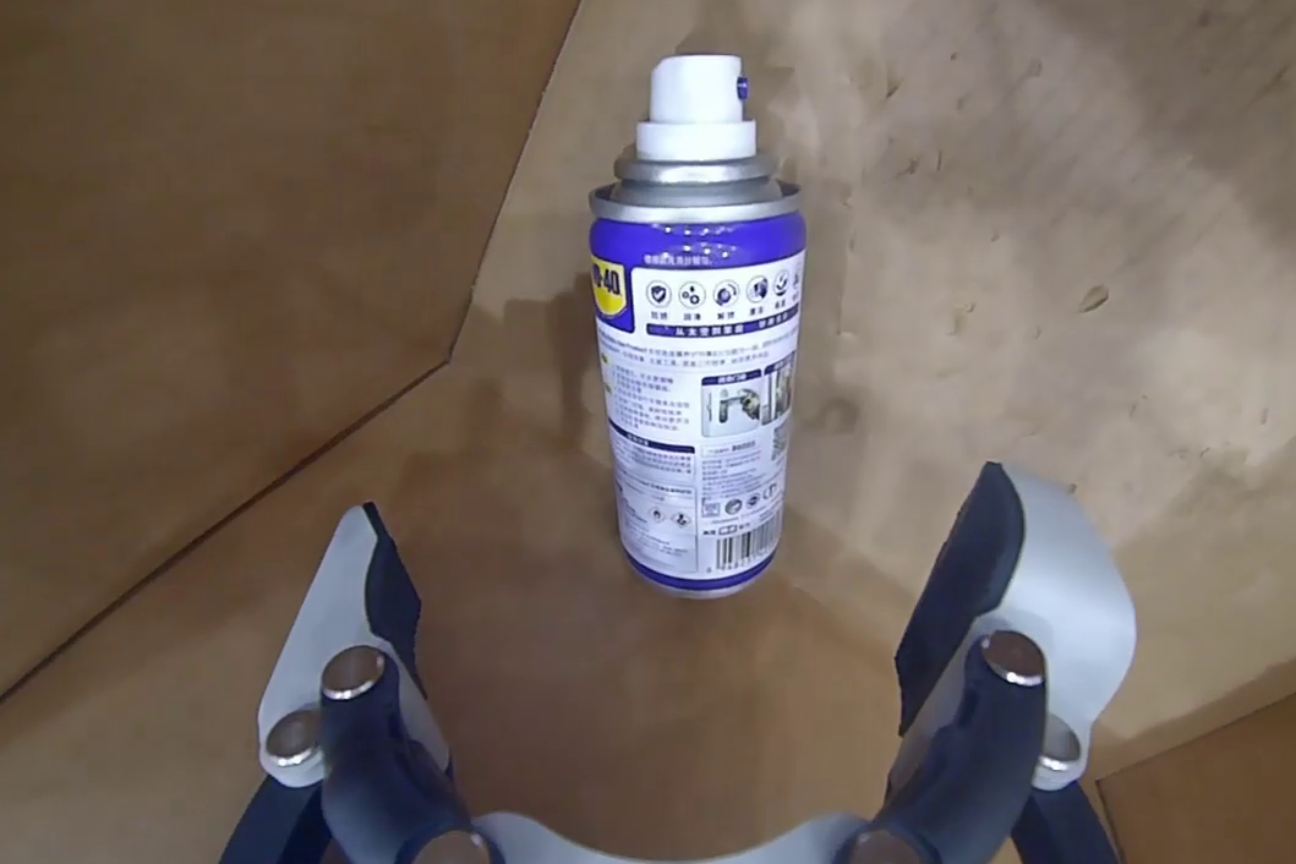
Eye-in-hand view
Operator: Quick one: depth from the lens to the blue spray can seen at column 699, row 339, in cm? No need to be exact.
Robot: Looks like 11 cm.
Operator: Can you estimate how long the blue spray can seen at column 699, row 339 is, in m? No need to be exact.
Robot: About 0.11 m, I think.
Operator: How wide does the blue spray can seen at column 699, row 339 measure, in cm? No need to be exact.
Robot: 4 cm or so.
